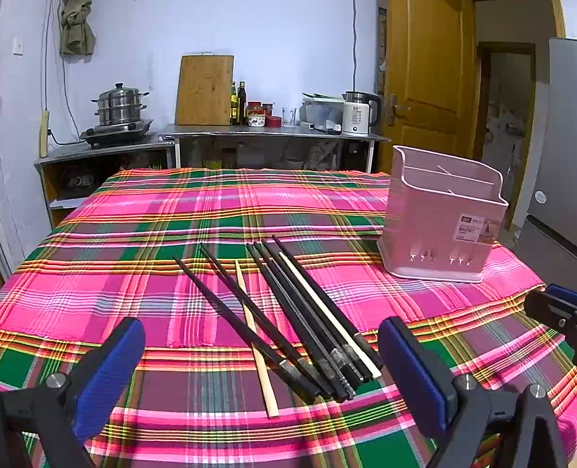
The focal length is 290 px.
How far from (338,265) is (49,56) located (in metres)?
1.667

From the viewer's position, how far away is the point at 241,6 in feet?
4.353

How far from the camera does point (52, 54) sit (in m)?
0.916

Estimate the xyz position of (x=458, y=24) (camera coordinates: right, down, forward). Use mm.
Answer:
(1195, -1391, 1324)

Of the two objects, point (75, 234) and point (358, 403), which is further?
point (75, 234)

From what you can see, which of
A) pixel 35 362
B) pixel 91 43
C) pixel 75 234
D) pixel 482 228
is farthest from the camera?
pixel 91 43

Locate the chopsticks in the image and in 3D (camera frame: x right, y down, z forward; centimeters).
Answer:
(298, 320), at (0.9, 7.7, 25.1)

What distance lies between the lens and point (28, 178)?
0.918 m

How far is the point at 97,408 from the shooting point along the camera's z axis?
0.056m

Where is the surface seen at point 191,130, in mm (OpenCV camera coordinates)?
(-462, -508, 1293)

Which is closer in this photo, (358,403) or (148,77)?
(358,403)

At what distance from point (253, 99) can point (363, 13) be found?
1002 mm

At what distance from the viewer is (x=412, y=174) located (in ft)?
1.037

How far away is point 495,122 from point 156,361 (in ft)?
13.218

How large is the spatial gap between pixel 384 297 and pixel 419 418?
228 millimetres

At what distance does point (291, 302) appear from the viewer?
0.273m

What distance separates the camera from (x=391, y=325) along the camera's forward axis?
100 mm

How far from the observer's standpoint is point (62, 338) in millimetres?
186
